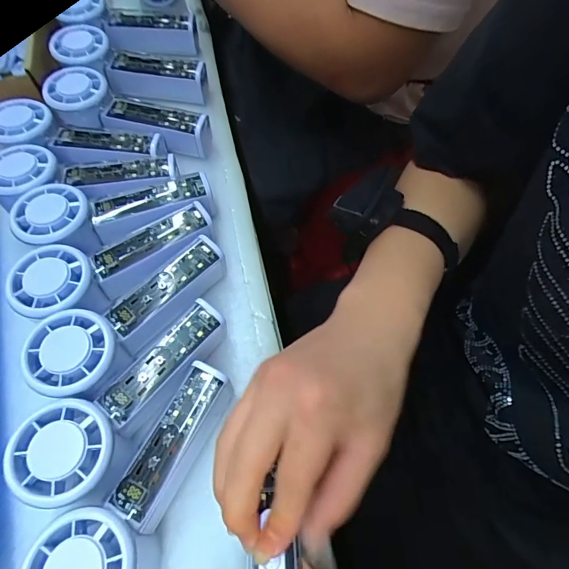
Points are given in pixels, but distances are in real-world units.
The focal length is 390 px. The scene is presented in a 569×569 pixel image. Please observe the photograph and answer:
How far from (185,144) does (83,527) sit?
323 mm

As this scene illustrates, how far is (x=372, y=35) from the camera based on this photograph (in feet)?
1.17

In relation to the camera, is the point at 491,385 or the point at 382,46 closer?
the point at 491,385

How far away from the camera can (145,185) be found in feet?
1.13

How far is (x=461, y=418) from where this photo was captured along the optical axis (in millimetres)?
423

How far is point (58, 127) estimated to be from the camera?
37.4cm

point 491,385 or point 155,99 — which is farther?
point 155,99

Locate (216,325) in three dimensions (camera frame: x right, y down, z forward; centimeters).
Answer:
(-4.9, 3.0, 28.7)

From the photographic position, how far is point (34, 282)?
0.28m

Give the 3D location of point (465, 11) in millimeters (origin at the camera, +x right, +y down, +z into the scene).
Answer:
(161, -243, 350)

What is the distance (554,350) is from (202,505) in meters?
0.25

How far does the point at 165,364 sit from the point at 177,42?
1.318ft

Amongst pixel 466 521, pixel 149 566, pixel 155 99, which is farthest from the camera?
pixel 155 99

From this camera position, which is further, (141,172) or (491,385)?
(141,172)

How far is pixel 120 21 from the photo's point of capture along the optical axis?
459 mm

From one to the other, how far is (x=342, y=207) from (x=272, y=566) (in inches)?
9.18

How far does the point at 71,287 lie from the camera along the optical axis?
283 millimetres

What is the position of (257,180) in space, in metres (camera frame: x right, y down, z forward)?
(-0.039, -0.148, 0.561)

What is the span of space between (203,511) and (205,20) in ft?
1.93

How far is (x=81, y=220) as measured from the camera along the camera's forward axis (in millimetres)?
308

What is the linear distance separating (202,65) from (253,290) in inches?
9.95

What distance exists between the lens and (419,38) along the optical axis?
13.94 inches

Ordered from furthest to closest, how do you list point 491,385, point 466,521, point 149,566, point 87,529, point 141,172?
point 466,521 → point 141,172 → point 491,385 → point 149,566 → point 87,529
